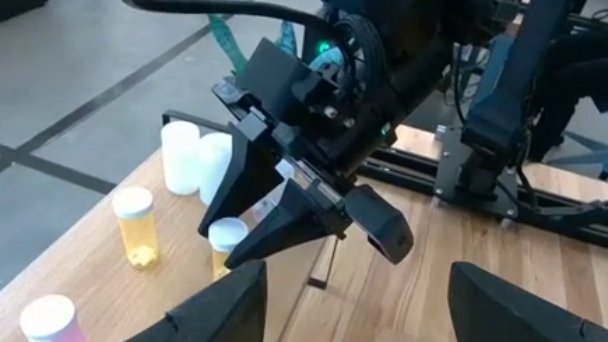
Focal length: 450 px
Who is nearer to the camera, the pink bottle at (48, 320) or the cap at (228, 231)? The pink bottle
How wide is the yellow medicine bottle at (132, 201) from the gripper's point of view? Around 1.0 in
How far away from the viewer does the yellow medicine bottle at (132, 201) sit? Around 12.6 in
